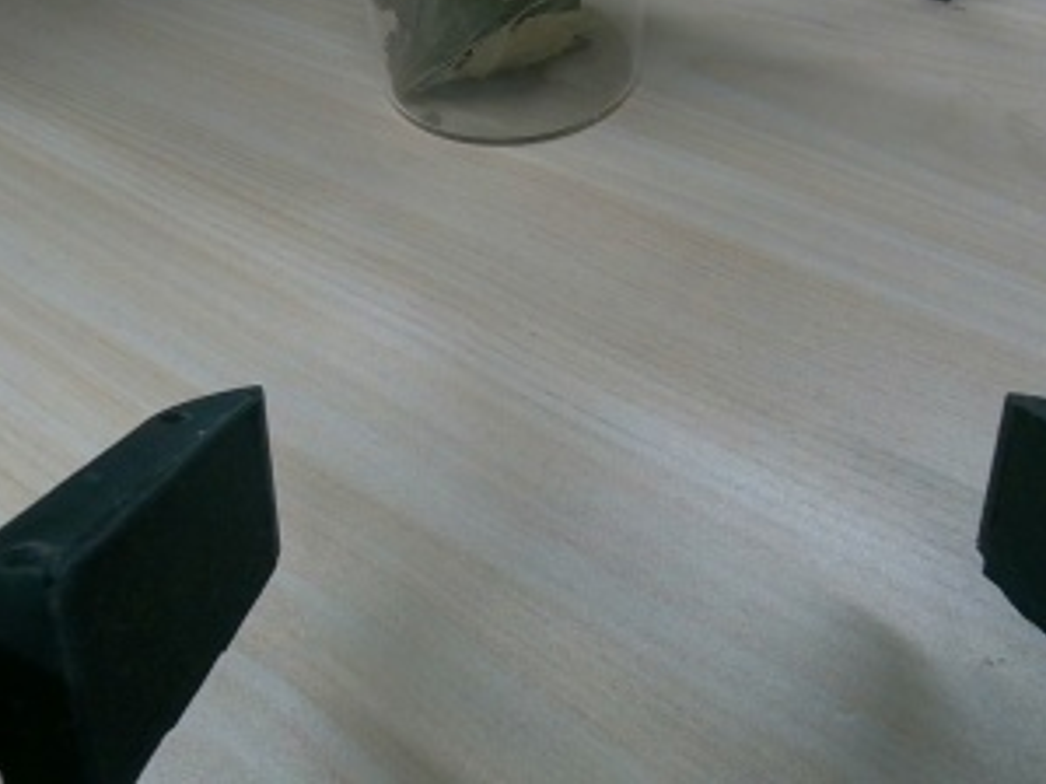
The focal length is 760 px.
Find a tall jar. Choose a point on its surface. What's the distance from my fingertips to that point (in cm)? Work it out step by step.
Where the fingertips would meet: at (618, 407), depth ≈ 11.2 cm
Tall jar: at (505, 22), depth ≈ 15.7 cm
Ahead = object depth − fingertip depth = 15.7 − 11.2 = 4.5 cm
Right of the fingertips ≈ -2.0 cm
Down from the fingertips ≈ -7.7 cm
Distance = √(ahead² + right² + down²) = √(4.5² + (-2.0)² + (-7.7)²) = 9.1 cm
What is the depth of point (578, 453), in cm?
12.8
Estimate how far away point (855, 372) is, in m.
0.14
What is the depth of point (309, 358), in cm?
14.1
